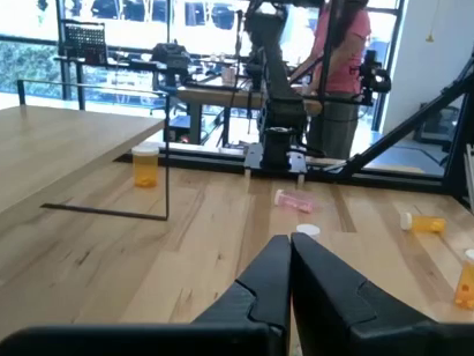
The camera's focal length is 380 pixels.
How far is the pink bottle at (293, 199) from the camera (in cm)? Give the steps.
Real size: about 6.8 cm
Edge pixels: (275, 195), (313, 205)
Size in pixels = sqrt((313 - 275)^2 + (205 - 195)^2) = 39 px
Depth = focal length * real size / size in pixels = 380 * 6.8 / 39 = 66.3 cm
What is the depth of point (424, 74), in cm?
369.7
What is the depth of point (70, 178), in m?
0.276
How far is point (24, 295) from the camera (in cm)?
36.4
